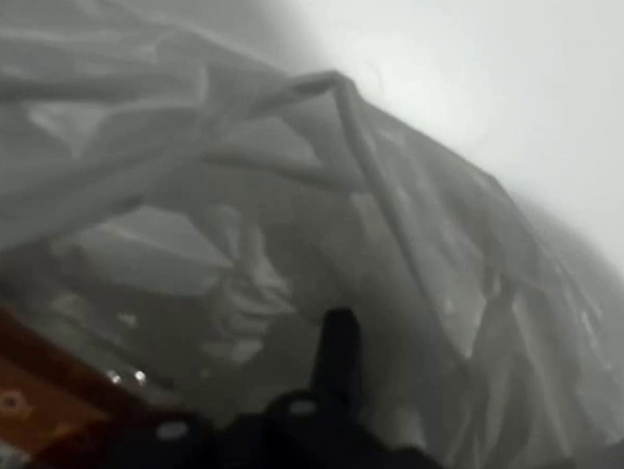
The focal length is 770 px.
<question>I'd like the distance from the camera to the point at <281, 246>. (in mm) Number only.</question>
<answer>178</answer>
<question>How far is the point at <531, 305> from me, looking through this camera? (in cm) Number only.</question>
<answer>19.5</answer>
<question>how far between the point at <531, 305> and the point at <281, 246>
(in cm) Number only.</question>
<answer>6.8</answer>
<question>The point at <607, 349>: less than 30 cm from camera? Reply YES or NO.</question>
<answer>YES</answer>
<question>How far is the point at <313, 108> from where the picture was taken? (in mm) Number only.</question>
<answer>184</answer>
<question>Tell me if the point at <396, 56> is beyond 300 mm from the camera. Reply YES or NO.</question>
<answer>NO</answer>
